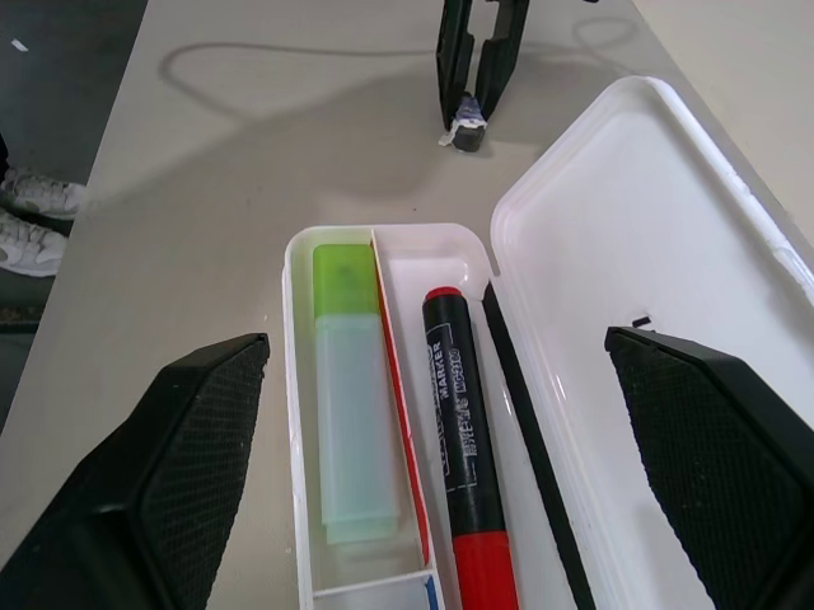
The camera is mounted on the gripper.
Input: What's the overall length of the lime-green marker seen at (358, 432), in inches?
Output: In the real world, the longest dimension of the lime-green marker seen at (358, 432) is about 4.6 in.
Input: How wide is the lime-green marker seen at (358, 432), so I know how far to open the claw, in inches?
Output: The span of the lime-green marker seen at (358, 432) from edge to edge is 1.0 in.
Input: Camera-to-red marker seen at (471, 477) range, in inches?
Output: In camera coordinates, the red marker seen at (471, 477) has a depth of 6.7 in.
